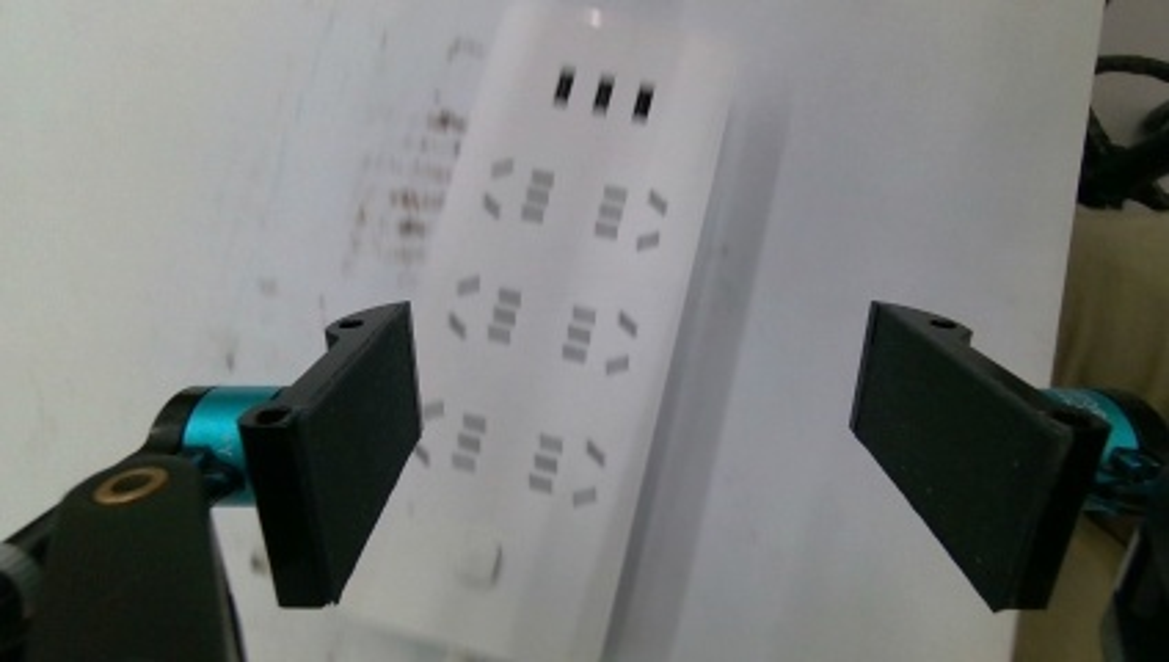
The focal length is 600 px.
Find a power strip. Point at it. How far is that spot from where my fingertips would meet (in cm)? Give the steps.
Where the fingertips would meet: pixel (638, 341), depth: about 11.2 cm
Power strip: pixel (569, 227), depth: about 19.9 cm
Forward = object depth - fingertip depth = 19.9 - 11.2 = 8.7 cm
Right of the fingertips: about -1.5 cm
Down from the fingertips: about -3.6 cm
Total distance = sqrt(forward^2 + right^2 + down^2) = sqrt(8.7^2 + (-1.5)^2 + (-3.6)^2) = 9.5 cm
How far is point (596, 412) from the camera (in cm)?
18.9
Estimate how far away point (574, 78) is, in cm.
20.6
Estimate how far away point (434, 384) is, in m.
0.19
